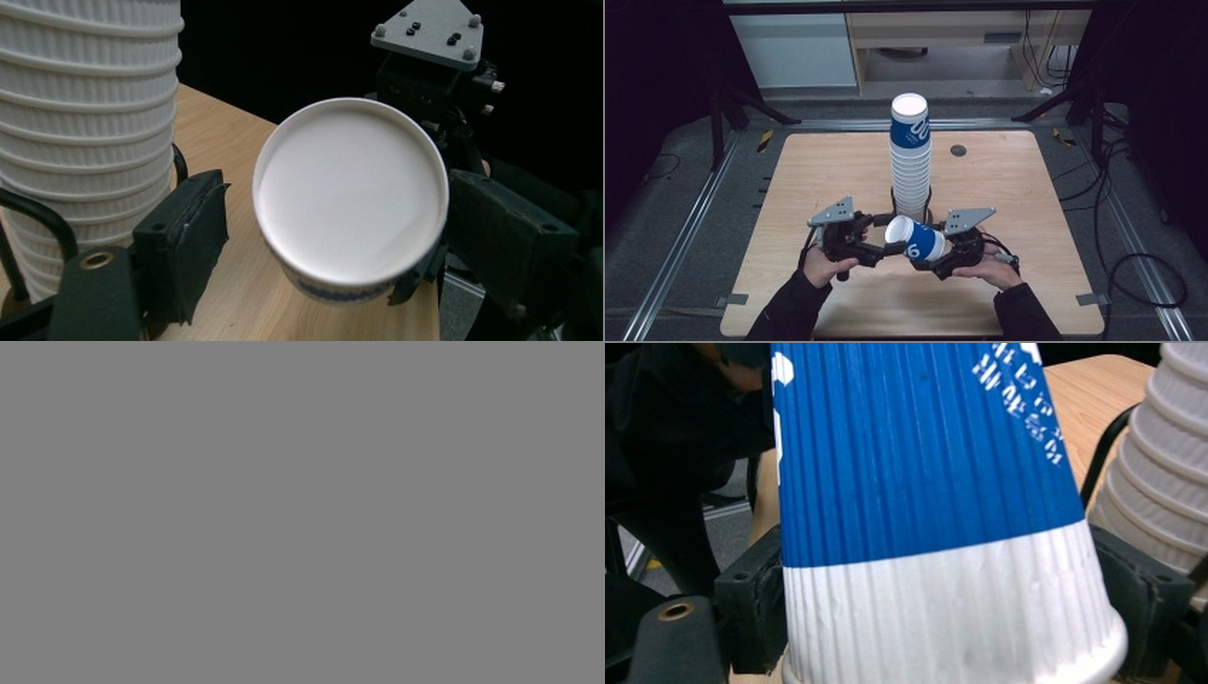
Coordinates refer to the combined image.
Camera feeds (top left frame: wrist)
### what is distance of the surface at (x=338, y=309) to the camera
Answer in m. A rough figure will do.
0.28 m

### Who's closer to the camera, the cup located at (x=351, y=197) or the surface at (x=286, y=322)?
the cup located at (x=351, y=197)

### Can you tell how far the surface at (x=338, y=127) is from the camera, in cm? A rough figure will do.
8 cm

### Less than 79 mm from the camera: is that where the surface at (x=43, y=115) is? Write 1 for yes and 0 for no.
0

